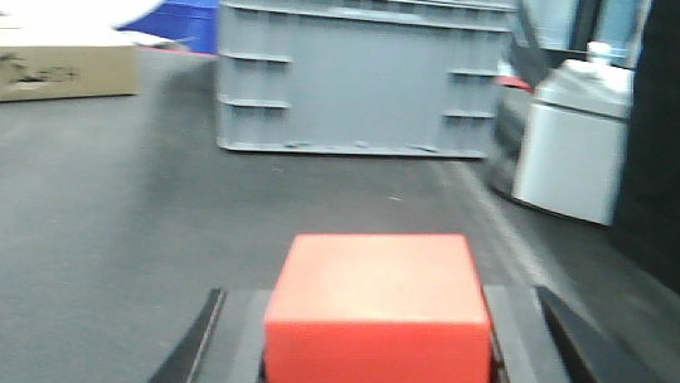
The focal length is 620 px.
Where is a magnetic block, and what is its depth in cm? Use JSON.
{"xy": [379, 363], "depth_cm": 8.9}
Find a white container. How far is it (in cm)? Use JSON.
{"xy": [571, 149], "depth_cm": 75.6}
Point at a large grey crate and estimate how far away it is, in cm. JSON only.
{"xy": [358, 56], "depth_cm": 85.0}
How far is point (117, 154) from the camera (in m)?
0.808
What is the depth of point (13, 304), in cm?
49.4
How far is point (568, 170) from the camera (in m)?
0.761
